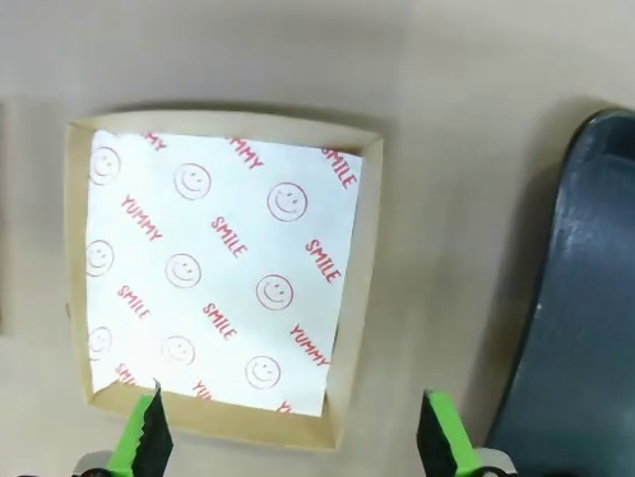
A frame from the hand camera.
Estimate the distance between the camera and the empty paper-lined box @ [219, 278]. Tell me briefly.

Maybe 21.6 centimeters.

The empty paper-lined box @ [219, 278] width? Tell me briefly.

Maybe 13.9 centimeters.

